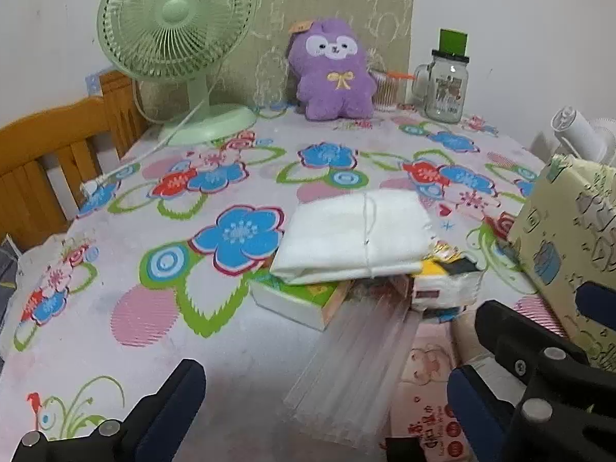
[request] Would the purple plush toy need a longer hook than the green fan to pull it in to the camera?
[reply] yes
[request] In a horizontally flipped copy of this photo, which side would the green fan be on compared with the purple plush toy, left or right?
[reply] right
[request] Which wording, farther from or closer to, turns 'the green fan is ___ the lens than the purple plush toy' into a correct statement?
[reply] closer to
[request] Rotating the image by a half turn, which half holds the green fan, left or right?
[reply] right
